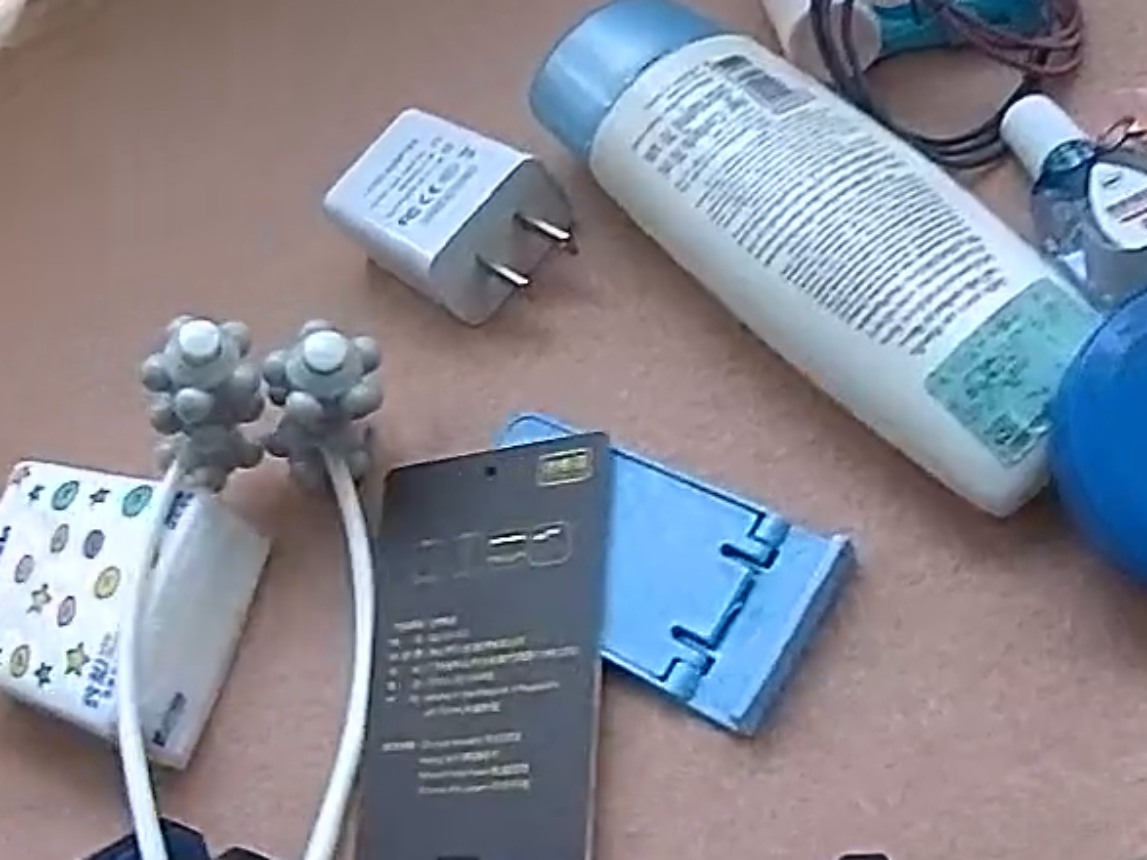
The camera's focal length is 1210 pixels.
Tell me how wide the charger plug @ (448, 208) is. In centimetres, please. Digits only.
3.6
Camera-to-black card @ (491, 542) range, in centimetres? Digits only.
22.5
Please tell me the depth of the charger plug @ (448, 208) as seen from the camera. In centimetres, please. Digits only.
24.1
